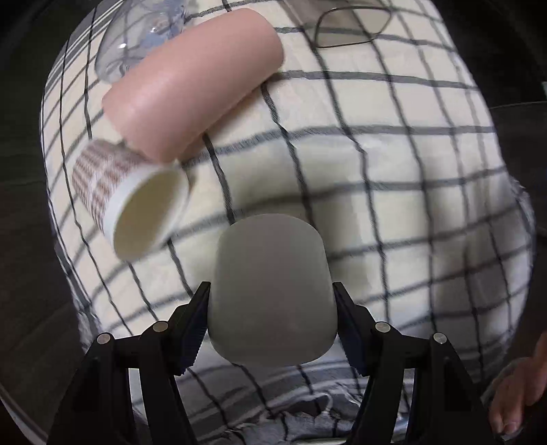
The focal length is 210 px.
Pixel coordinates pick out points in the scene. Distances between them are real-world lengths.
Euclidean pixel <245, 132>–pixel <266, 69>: 2.0 in.
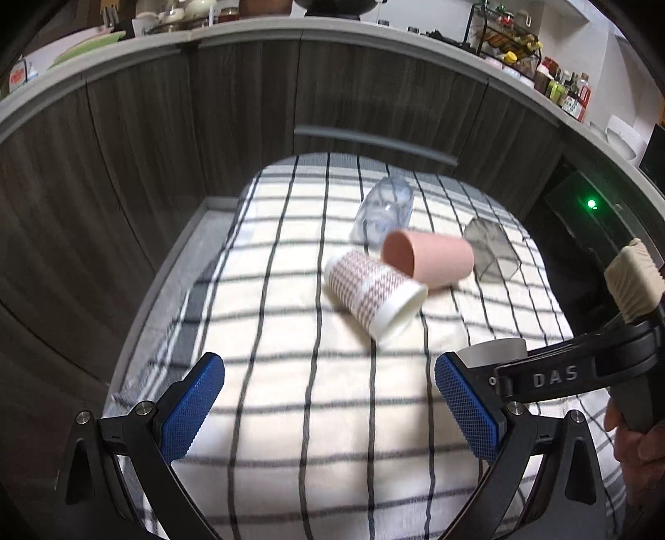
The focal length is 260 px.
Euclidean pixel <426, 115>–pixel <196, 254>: 38.0 in.
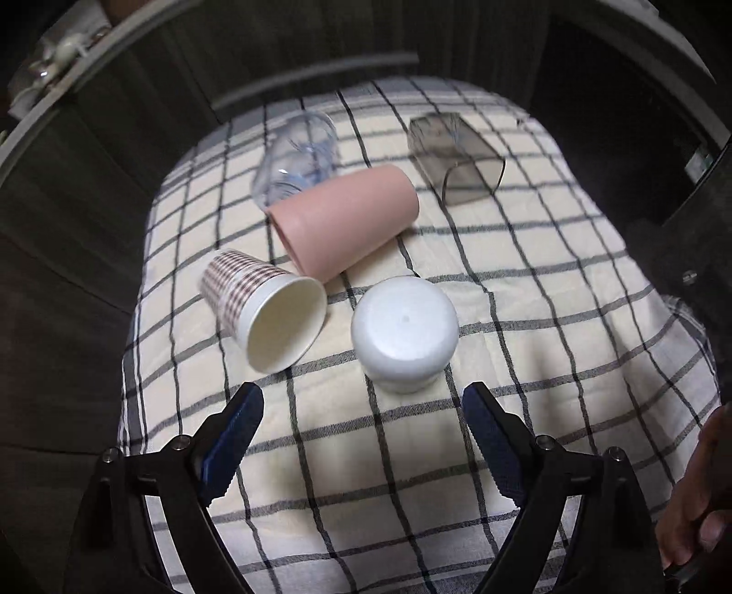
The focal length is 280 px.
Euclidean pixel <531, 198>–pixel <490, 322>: 6.2 in.
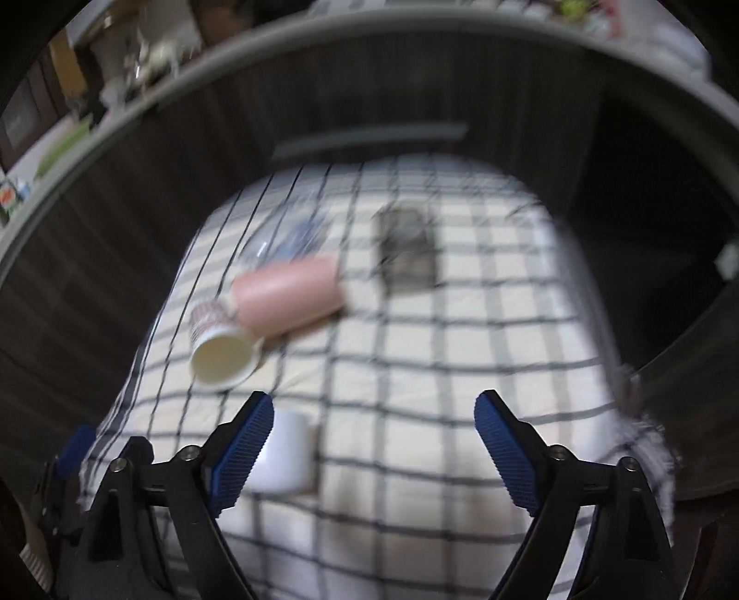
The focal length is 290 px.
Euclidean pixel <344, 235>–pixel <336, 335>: 6.0 in.
